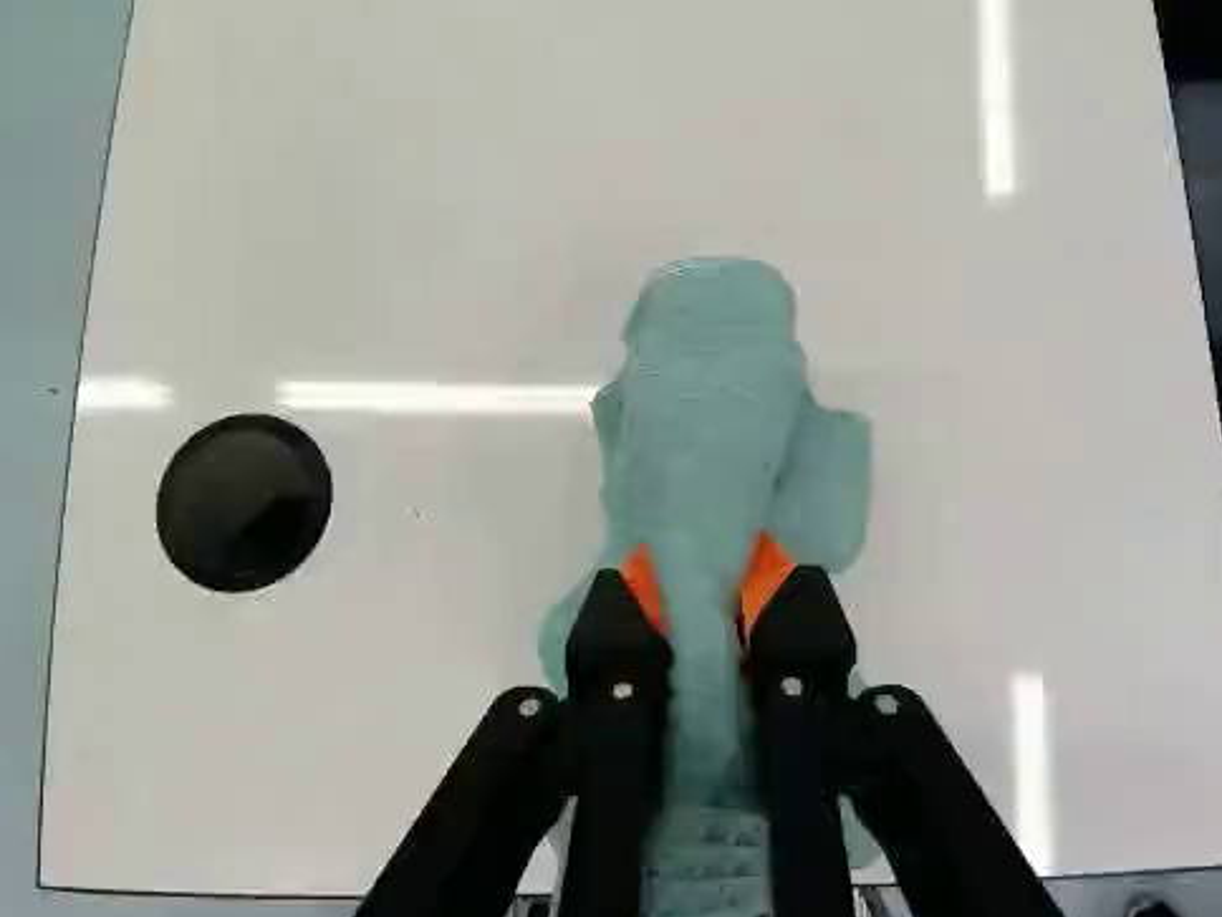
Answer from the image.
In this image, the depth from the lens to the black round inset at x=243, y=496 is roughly 30.3 cm.
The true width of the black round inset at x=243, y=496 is 9.1 cm.
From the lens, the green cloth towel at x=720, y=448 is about 13.9 cm away.
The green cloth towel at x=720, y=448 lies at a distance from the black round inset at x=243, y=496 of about 28.8 cm.
